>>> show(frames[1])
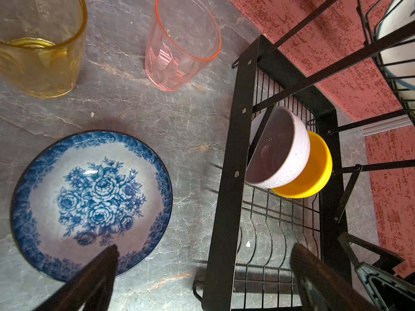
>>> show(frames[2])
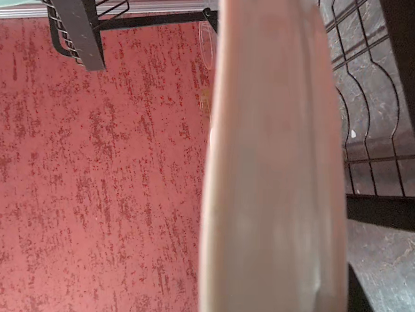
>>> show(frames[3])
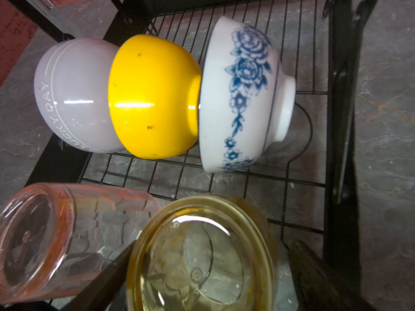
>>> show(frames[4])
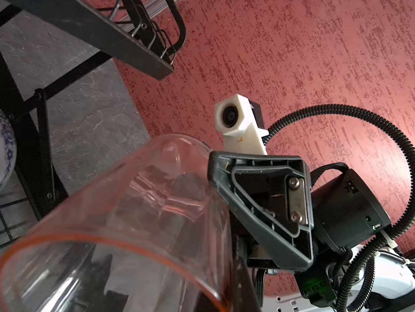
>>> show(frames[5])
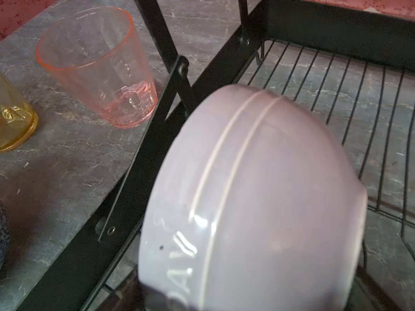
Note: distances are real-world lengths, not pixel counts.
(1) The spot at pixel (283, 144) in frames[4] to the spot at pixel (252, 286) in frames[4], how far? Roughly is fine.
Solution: ~64 centimetres.
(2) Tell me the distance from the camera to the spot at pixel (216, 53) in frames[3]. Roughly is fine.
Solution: ~10 centimetres.
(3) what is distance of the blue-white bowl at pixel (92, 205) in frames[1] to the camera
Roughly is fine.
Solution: ~18 centimetres.
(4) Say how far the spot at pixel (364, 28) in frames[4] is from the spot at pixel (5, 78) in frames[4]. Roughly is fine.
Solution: ~80 centimetres.
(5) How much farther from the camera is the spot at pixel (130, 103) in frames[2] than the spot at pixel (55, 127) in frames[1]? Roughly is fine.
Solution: 68 centimetres.
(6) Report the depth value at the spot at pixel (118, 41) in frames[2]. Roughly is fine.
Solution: ~88 centimetres.
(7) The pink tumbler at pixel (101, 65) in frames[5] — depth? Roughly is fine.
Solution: ~20 centimetres.
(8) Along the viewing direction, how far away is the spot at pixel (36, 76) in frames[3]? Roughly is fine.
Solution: ~16 centimetres.
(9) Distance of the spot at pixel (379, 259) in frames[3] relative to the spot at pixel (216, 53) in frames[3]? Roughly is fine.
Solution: ~20 centimetres.
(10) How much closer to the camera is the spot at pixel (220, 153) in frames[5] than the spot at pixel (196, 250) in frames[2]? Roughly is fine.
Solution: 77 centimetres.
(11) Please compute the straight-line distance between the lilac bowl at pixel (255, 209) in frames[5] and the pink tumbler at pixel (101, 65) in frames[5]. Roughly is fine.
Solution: ~19 centimetres.
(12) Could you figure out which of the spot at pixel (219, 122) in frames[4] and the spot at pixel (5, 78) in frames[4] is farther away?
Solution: The spot at pixel (5, 78) in frames[4].
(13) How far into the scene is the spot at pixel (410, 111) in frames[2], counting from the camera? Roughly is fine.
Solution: ~16 centimetres.
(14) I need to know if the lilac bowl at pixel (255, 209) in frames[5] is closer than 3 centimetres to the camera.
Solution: No.
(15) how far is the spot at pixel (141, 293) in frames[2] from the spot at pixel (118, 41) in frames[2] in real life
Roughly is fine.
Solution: ~56 centimetres.
